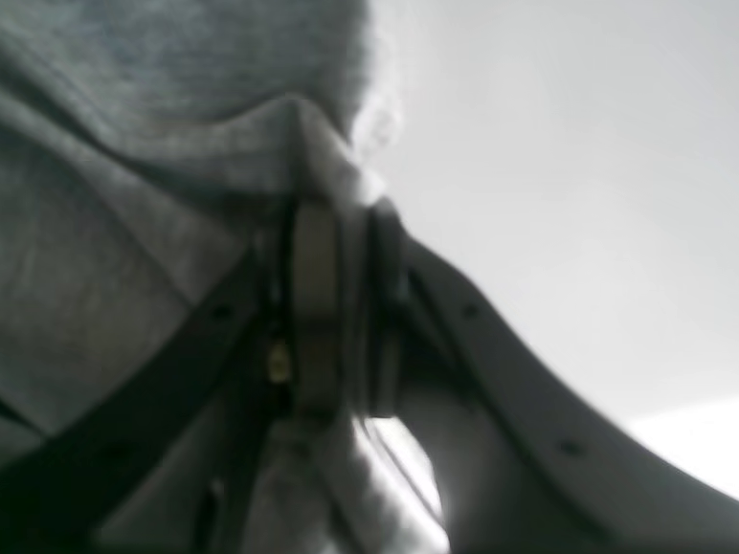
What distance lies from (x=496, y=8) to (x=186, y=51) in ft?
0.310

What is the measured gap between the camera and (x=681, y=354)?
6.84 inches

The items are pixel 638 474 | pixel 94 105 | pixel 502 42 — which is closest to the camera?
pixel 638 474

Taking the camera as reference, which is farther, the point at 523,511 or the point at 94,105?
the point at 94,105

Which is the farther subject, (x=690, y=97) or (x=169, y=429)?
(x=690, y=97)

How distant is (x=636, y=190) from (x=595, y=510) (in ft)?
0.452

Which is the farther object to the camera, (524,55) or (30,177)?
(524,55)

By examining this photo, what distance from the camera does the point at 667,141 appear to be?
0.538 feet

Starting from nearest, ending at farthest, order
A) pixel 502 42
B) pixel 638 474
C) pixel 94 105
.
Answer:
1. pixel 638 474
2. pixel 94 105
3. pixel 502 42

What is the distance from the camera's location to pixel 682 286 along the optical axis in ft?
0.559

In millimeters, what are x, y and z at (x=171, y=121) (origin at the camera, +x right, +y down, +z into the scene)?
(-44, -34, 113)

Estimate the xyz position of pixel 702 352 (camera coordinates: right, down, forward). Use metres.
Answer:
(0.107, 0.024, 0.174)

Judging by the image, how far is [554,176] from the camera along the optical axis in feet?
0.539

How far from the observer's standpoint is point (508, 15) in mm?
157

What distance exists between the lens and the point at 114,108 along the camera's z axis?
0.111 meters

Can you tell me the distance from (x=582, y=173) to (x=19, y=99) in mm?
153

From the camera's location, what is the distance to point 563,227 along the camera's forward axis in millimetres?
166

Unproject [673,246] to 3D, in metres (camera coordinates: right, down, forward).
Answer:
(0.095, -0.010, 0.169)

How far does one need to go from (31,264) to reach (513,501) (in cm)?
10.8

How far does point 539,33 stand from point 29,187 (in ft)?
0.476

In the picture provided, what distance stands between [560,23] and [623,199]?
0.057 meters

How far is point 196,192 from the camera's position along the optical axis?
0.115 meters

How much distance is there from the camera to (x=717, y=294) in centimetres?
17.1
